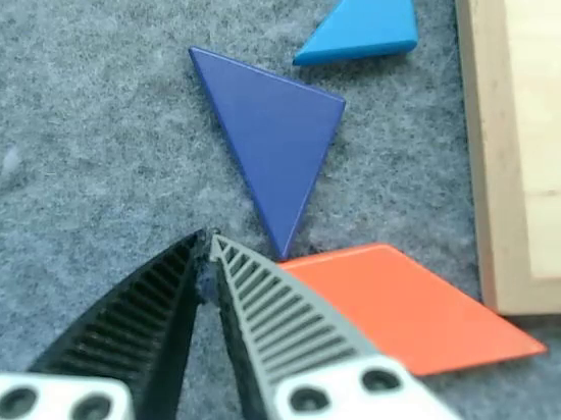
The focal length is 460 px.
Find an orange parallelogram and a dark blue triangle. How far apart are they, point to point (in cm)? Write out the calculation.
Orange parallelogram: pixel (398, 309), depth ≈ 11.9 cm
Dark blue triangle: pixel (270, 140), depth ≈ 12.6 cm
Difference in the image plane ≈ 5.5 cm
Depth difference = 12.6 - 11.9 = 0.7 cm
Distance = √(difference in the image plane² + depth difference²) = √(5.5² + 0.7²) = 5.5 cm
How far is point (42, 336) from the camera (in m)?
0.138
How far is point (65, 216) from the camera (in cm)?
14.0
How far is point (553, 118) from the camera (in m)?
0.127
